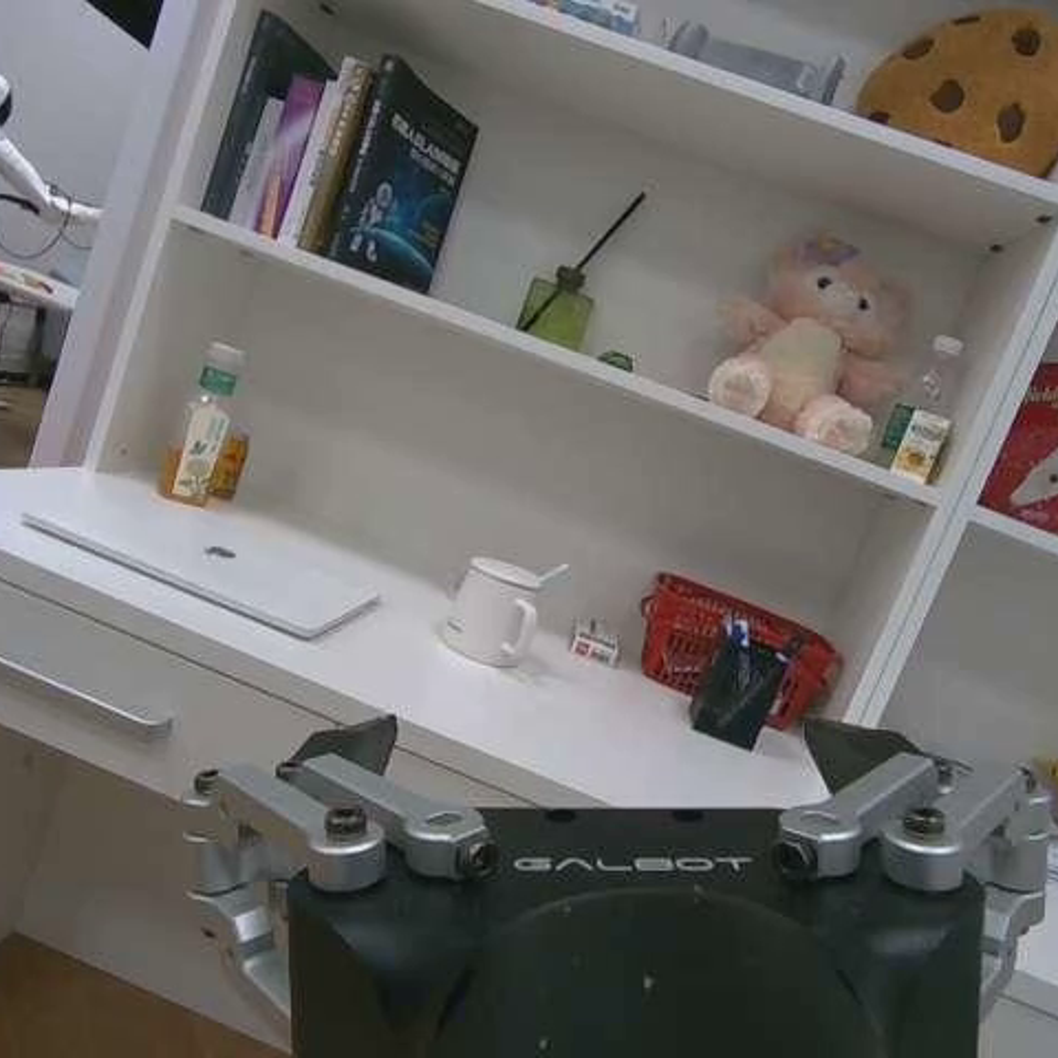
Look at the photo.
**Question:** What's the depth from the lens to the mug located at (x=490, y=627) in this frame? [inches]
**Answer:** 34.7

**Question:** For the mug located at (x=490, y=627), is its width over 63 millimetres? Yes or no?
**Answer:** Yes.

